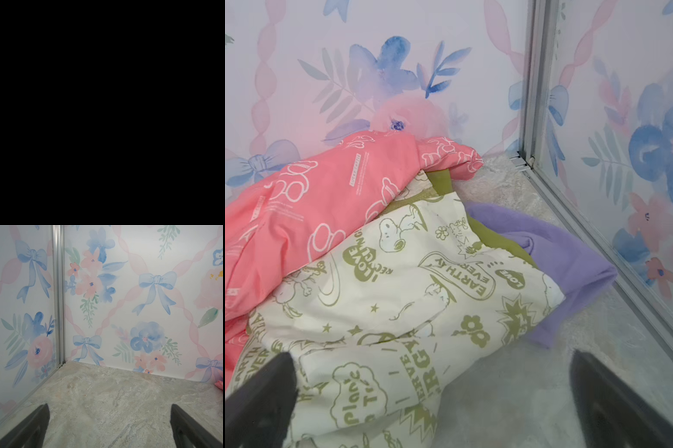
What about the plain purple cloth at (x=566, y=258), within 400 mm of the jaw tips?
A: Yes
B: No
A

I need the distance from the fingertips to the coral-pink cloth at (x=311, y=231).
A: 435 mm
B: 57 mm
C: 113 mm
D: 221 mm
D

